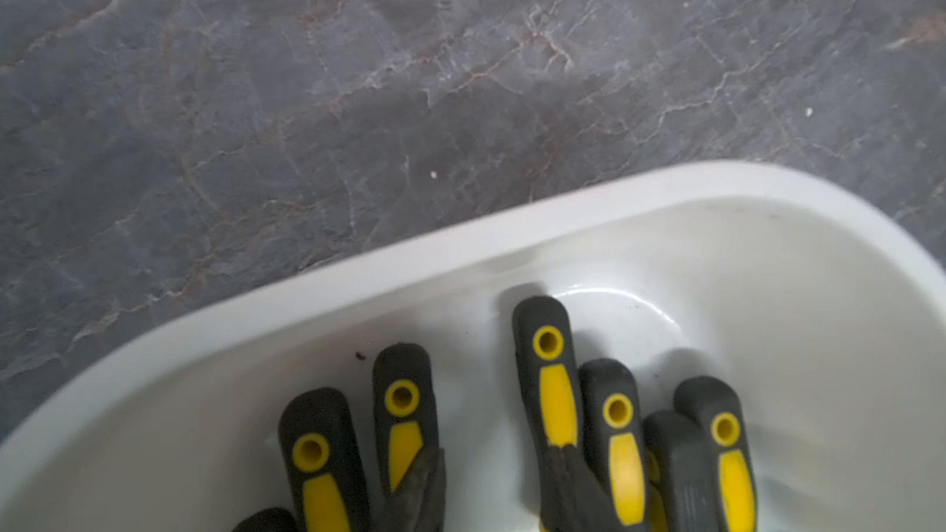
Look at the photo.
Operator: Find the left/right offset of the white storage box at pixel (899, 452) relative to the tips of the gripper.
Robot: 8.4 centimetres to the right
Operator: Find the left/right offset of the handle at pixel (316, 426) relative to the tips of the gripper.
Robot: 4.3 centimetres to the left
